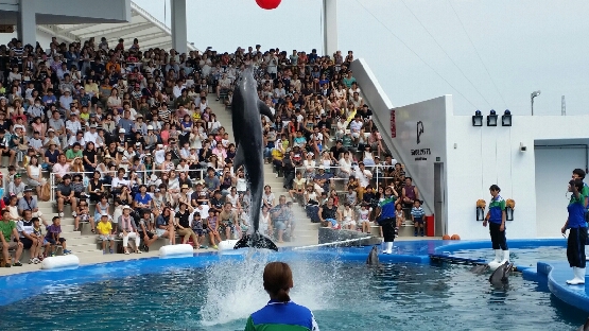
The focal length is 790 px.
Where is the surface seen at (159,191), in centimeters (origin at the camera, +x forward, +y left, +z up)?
(1534, 262, -50)

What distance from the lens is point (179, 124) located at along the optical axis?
17.4m

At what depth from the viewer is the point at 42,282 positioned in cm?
1159

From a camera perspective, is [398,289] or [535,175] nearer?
[398,289]

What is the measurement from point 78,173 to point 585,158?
11.0m

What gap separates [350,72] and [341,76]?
733mm

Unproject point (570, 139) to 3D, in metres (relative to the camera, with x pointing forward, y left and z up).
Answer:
(17.48, -6.16, 0.58)

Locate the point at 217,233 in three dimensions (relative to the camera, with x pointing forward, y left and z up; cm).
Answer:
(1540, 151, -133)

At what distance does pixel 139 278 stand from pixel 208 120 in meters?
6.70

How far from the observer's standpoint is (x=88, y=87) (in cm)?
1792

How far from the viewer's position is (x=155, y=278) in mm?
11928

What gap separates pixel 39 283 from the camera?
1152 centimetres

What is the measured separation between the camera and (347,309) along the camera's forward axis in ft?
29.8

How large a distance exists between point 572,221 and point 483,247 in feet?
21.8

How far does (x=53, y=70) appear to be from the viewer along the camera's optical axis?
17955 millimetres

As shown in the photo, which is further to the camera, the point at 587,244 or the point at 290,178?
the point at 290,178

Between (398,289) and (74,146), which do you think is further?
(74,146)

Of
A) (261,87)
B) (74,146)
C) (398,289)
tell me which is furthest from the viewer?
(261,87)

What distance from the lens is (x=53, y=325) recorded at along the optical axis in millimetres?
8427

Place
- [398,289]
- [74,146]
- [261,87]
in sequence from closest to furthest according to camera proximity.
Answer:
[398,289]
[74,146]
[261,87]

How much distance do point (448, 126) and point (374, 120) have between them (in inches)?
173

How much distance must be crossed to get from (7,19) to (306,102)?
862 cm

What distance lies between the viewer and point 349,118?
19.6 meters
